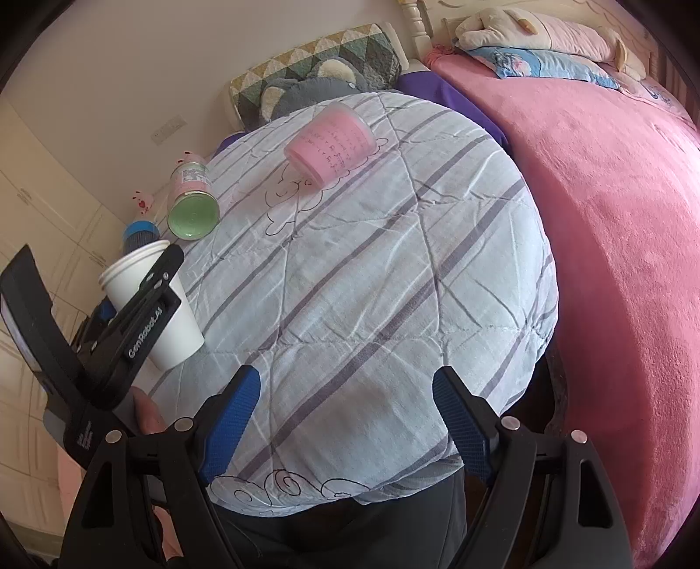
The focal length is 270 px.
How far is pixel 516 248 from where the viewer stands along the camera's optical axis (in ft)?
0.504

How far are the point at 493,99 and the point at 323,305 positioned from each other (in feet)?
2.426

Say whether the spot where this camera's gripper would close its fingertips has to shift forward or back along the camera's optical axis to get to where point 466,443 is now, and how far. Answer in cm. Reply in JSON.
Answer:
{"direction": "back", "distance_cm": 5.3}

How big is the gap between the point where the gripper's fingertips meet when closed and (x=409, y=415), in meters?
0.041

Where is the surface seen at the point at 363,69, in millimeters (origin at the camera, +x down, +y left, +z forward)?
(-834, -68, 711)

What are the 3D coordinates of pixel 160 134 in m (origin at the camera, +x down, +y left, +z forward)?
(-0.930, 1.035, 1.032)

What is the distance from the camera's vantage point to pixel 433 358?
0.140 meters

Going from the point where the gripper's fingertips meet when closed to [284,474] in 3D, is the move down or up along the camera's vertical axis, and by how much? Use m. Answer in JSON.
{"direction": "down", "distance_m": 0.072}

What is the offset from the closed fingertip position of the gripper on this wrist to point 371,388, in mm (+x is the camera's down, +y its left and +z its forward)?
(12, -14, 15)

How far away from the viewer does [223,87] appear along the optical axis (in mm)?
890

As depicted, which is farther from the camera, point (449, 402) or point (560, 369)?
point (560, 369)

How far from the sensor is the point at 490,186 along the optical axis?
0.589 ft

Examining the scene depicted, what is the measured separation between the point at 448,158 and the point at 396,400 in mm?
207

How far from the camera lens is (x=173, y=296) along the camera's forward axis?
0.489 feet

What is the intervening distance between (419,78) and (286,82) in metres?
0.464

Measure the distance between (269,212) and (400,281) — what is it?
166 millimetres

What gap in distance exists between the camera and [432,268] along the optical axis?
0.541ft

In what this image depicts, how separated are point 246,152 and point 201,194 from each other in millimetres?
175

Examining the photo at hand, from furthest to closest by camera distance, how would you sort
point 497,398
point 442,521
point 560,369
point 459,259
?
point 560,369 → point 442,521 → point 459,259 → point 497,398

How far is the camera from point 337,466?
5.22 inches

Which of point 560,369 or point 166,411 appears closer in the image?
point 166,411

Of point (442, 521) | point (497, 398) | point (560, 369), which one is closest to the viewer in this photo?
point (497, 398)

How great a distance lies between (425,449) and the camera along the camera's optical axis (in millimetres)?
125

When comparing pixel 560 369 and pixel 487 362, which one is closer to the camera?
pixel 487 362

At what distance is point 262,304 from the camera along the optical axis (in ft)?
0.671

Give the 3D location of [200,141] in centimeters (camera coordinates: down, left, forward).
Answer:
(-86.7, 78.9, 113.4)

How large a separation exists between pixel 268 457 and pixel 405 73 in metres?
1.096
